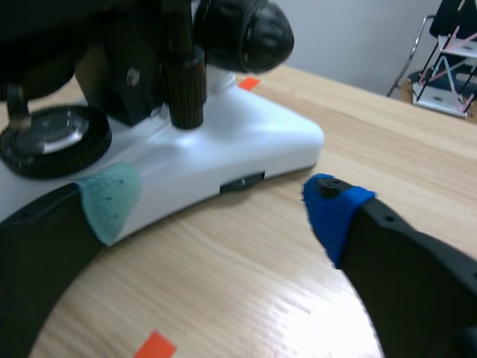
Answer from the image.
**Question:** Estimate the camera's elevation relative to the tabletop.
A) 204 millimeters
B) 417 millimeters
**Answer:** A)

